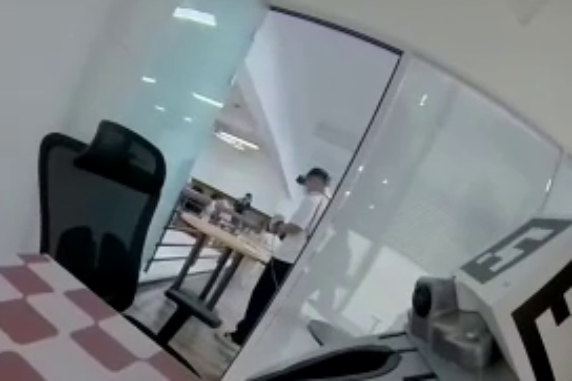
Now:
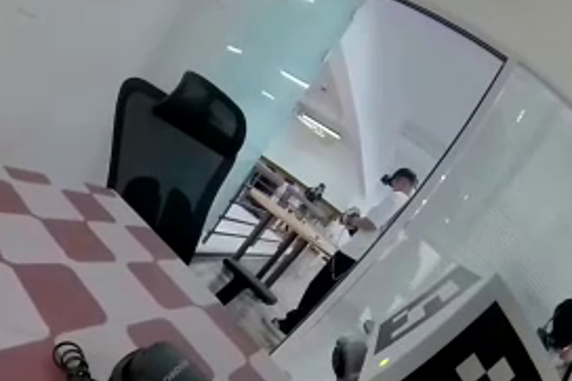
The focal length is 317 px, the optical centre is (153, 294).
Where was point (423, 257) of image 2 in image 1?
[353, 247]
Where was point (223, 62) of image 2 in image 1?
[139, 96]
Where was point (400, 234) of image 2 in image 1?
[329, 229]
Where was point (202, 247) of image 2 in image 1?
[145, 276]
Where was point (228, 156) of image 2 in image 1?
[153, 193]
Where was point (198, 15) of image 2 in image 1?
[107, 61]
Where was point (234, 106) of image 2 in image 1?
[151, 146]
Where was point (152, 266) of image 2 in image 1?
[94, 329]
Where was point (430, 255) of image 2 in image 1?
[359, 243]
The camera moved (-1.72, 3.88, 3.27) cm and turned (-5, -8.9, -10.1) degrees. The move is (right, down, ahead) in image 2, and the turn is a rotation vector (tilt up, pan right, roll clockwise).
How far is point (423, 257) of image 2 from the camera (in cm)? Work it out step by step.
Match in image 1: (353, 247)
Lens distortion: too large to triangulate
Depth ~ 138.9 cm
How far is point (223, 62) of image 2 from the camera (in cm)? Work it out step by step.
Match in image 1: (139, 96)
Lens distortion: too large to triangulate
Depth ~ 118.8 cm
